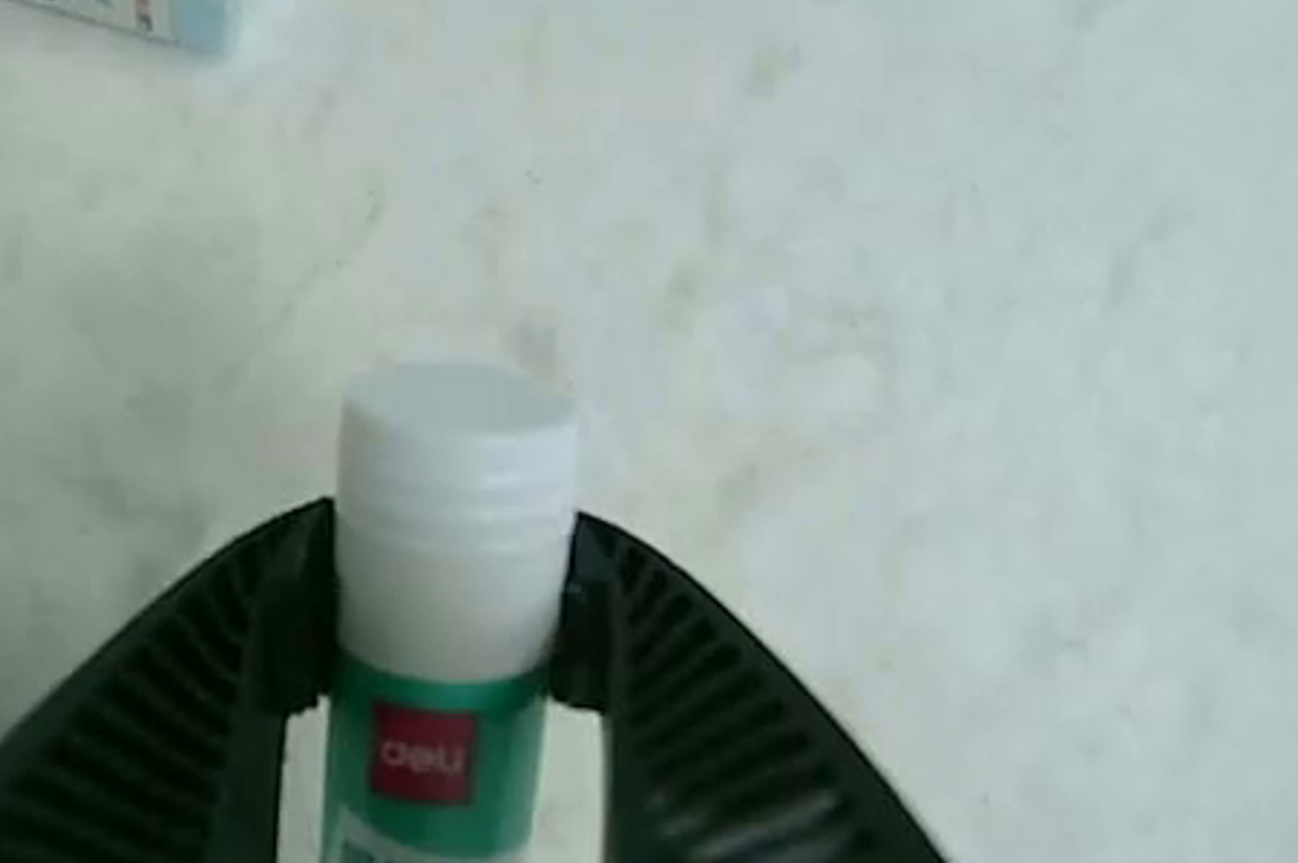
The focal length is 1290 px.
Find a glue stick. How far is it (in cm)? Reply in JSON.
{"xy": [459, 453], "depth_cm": 11.9}
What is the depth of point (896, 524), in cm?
21.6
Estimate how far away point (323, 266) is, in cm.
20.8
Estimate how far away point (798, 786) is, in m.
0.096
